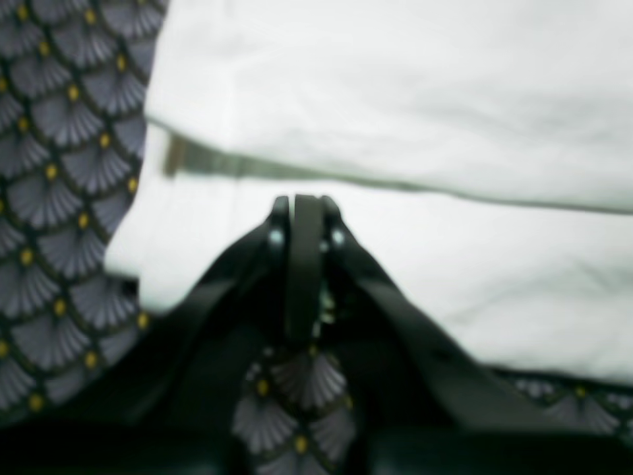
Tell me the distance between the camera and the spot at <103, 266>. 16.1 centimeters
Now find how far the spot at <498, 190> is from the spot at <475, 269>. 3.9 centimeters
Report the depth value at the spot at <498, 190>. 17.3 centimeters
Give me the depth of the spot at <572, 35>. 19.1 centimeters
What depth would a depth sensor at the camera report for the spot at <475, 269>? 16.7 centimeters
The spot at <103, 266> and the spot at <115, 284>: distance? 1.0 centimeters
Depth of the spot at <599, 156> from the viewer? 17.9 centimeters
